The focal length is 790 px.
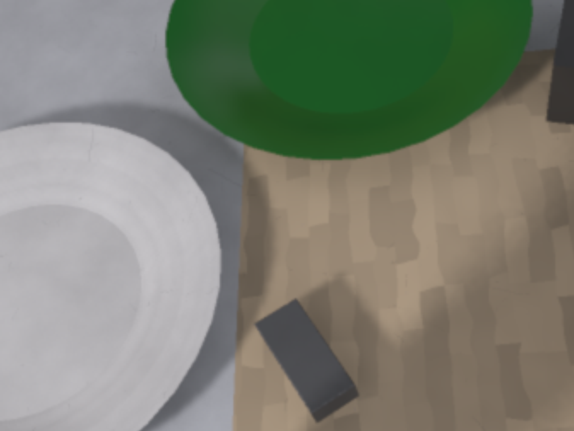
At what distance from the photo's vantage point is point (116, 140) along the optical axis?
54.3 cm

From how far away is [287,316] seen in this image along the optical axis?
1.470 ft

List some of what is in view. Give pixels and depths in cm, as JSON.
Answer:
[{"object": "plate", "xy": [348, 24], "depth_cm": 58.2}, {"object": "block", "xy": [307, 360], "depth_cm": 43.1}]

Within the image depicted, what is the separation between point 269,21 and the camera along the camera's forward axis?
1.965 feet

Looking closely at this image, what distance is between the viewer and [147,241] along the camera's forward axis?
0.510m

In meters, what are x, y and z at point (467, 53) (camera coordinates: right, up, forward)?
(0.124, 0.111, 0.540)

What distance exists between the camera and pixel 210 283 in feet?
1.536

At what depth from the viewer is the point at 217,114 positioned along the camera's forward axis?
0.536 metres

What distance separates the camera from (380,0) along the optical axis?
58.9cm

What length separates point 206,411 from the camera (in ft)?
1.466
